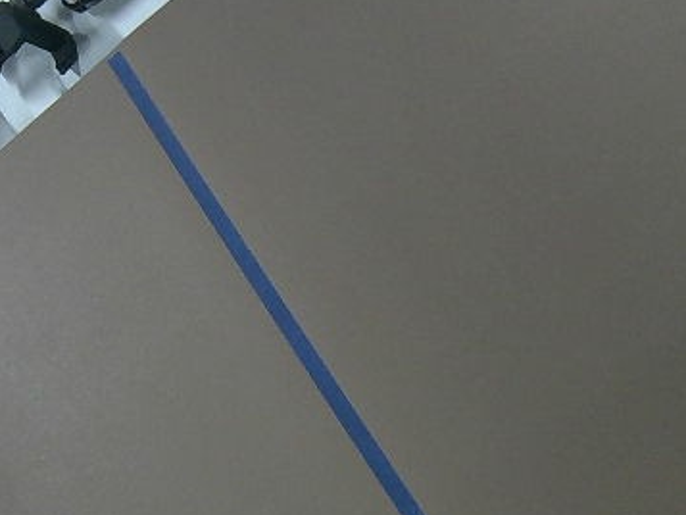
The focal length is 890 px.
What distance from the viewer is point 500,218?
0.457 m

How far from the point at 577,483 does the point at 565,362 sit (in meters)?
0.057

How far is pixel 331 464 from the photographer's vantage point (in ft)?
1.501

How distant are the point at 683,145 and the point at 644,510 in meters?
0.171

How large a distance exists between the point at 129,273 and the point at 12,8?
22.4cm

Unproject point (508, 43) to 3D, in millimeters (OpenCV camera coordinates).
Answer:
(83, -108, 471)

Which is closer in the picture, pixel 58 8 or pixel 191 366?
pixel 191 366

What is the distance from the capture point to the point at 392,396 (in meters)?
0.455

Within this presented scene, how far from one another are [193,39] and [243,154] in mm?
78

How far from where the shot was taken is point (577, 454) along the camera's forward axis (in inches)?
16.77

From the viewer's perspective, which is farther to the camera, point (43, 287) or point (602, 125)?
point (43, 287)

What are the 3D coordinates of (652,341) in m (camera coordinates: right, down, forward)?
(0.144, 0.039, 0.426)

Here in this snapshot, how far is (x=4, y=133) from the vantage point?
671 mm

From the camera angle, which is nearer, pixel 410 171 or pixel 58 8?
pixel 410 171

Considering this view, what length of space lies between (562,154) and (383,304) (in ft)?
0.375

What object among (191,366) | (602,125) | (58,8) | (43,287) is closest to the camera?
(602,125)

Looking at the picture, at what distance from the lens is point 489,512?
0.432m

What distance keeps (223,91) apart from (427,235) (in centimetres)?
14.6

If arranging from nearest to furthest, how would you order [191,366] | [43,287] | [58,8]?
1. [191,366]
2. [43,287]
3. [58,8]

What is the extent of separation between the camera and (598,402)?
42.8cm

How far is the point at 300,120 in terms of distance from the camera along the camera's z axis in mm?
496

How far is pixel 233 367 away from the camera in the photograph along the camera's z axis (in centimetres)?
48.2

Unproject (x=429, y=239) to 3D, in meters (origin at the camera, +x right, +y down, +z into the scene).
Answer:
(0.044, -0.009, 0.465)
